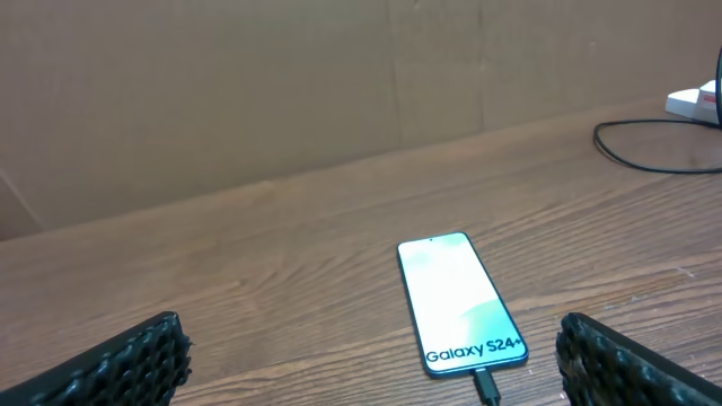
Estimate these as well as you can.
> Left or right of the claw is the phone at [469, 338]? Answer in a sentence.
In this image, the phone at [469, 338] sits on the gripper's right.
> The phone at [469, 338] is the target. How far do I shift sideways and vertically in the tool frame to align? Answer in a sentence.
To center the phone at [469, 338] on the tool axis, the gripper moves 83 millimeters right and 143 millimeters down.
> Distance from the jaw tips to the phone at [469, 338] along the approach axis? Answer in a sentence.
The forward distance from the fingertips along the tool axis to the phone at [469, 338] is 134 millimeters.
